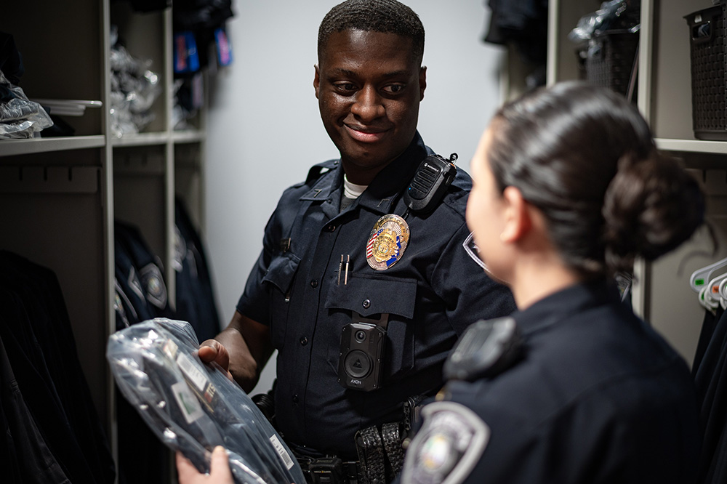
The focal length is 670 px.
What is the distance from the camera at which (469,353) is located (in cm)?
69

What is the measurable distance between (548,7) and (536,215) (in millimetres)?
2028

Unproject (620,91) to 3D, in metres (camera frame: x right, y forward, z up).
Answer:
(0.71, 1.85, 0.41)

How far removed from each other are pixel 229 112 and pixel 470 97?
3.26 feet

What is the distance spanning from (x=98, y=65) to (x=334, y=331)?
92 centimetres

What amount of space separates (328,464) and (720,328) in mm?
825

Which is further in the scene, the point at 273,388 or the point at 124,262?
the point at 124,262

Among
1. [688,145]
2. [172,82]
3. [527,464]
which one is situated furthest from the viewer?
[172,82]

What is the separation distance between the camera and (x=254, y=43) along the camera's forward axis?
8.46ft

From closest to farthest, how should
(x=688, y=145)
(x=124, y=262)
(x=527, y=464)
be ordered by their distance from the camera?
(x=527, y=464) < (x=688, y=145) < (x=124, y=262)

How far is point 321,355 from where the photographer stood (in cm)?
132

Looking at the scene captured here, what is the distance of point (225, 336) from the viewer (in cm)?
148

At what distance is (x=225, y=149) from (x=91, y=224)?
1109 millimetres

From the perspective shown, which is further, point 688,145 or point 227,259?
point 227,259

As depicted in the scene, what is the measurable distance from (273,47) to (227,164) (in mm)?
514

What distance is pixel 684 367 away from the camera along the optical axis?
741 mm

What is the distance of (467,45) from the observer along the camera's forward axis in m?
2.46

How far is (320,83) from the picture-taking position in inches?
53.1

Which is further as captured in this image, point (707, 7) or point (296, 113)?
point (296, 113)

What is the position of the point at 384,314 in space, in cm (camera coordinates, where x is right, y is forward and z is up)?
(4, 126, -14)

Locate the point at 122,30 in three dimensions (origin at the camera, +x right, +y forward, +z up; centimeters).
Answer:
(-81, 227, 71)

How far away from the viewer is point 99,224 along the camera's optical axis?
169cm

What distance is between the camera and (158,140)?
225cm
